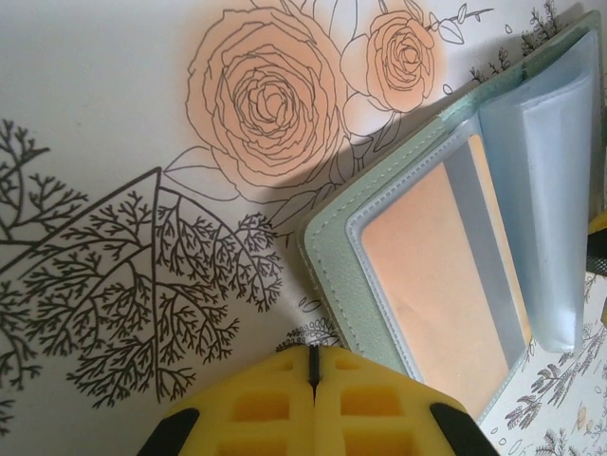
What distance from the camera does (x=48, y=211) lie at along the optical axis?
6.2cm

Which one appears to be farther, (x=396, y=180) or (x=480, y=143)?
(x=480, y=143)

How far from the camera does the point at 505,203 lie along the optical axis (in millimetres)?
128

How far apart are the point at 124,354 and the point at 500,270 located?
0.385 feet

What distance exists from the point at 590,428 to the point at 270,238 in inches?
10.45

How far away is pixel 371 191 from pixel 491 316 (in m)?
0.073

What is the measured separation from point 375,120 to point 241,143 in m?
0.039

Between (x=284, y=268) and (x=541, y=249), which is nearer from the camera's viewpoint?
(x=284, y=268)

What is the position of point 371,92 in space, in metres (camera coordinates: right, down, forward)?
(0.017, -0.035, 0.095)

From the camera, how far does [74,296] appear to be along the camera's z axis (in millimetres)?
66

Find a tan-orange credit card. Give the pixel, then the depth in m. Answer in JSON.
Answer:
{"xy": [432, 275], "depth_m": 0.107}

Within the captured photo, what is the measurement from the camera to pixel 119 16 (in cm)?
6.3

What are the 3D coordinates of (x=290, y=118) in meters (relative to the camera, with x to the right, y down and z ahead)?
(-0.004, -0.025, 0.084)

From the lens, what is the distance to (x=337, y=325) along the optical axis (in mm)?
93

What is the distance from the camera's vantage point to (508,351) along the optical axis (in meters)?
0.142

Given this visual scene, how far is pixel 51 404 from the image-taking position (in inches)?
2.60

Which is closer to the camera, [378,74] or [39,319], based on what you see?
[39,319]

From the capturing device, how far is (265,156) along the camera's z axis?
82mm
